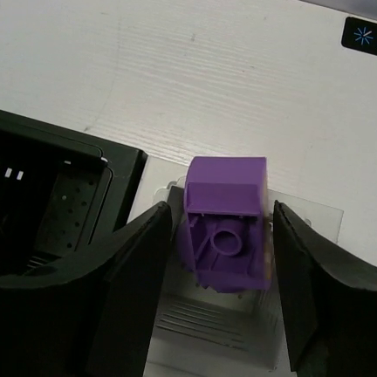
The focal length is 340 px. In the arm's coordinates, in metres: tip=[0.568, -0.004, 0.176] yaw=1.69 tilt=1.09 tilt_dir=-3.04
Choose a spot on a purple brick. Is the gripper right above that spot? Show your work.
Purple brick: at (227, 189)
Spot straight below the gripper: (221, 210)
Offset right in the image ≈ 0.003 m
Offset up in the image ≈ 0.007 m
Image right, in the arm's axes = (cos(yaw), sin(yaw)) = (cos(1.69), sin(1.69)) = (-0.119, 0.993)
Image up, in the arm's axes = (-sin(yaw), cos(yaw)) = (-0.993, -0.119)
Move = offset right · image right + offset up · image up = 0.003 · (-0.119, 0.993) + 0.007 · (-0.993, -0.119) = (-0.007, 0.002) m
New position = tip + move = (0.568, -0.004) + (-0.007, 0.002) = (0.561, -0.002) m
Length of the move = √((-0.007)² + 0.002²) = 0.007 m
Lined up (within 0.02 m)? 0.007 < 0.02, so yes
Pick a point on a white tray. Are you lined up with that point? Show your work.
White tray: at (210, 329)
Spot straight below the gripper: (221, 210)
Offset right in the image ≈ -0.004 m
Offset up in the image ≈ -0.059 m
Image right, in the arm's axes = (cos(yaw), sin(yaw)) = (cos(1.69), sin(1.69)) = (-0.119, 0.993)
Image up, in the arm's axes = (-sin(yaw), cos(yaw)) = (-0.993, -0.119)
Move = offset right · image right + offset up · image up = -0.004 · (-0.119, 0.993) + (-0.059) · (-0.993, -0.119) = (0.059, 0.003) m
New position = tip + move = (0.568, -0.004) + (0.059, 0.003) = (0.627, -0.001) m
Length of the move = √(0.059² + 0.003²) = 0.059 m
Lined up (within 0.02 m)? 0.059 ≥ 0.02, so no
